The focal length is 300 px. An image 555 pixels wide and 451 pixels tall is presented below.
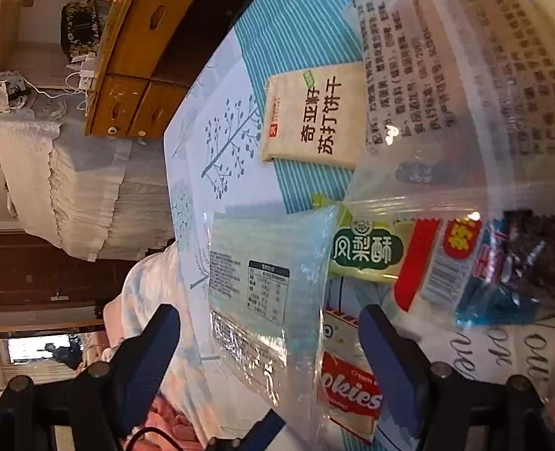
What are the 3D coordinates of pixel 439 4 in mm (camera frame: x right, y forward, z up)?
(55, 70, 74)

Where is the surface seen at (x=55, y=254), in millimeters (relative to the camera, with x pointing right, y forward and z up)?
(-2316, 2517, -303)

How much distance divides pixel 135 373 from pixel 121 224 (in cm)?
174.5

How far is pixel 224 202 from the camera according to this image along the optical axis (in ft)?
0.88

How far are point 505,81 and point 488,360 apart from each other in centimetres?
11.6

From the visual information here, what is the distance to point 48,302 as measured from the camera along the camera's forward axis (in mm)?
2385

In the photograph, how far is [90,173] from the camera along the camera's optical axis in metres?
1.07

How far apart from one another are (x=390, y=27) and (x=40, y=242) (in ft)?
11.41

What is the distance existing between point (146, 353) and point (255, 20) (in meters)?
0.27

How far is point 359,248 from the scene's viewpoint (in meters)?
0.14

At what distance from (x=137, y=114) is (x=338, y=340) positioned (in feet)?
3.61

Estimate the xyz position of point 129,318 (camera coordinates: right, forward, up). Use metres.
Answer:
(-0.550, 0.986, -0.346)

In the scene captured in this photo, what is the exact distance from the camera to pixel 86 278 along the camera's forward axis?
266.4 cm

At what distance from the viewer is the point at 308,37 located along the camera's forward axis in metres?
0.18

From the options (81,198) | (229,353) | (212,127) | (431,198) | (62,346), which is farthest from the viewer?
(62,346)

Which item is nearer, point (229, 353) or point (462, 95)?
point (462, 95)

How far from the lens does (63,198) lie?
126.5 centimetres

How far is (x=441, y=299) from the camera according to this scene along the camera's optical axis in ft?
0.32

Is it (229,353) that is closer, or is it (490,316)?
(490,316)

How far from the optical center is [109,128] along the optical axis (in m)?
0.99

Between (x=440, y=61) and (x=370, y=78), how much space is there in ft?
0.09

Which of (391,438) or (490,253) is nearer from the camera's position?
(490,253)

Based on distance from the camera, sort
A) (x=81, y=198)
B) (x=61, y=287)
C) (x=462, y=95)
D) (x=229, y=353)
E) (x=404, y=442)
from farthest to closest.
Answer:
(x=61, y=287) > (x=81, y=198) > (x=229, y=353) > (x=404, y=442) > (x=462, y=95)
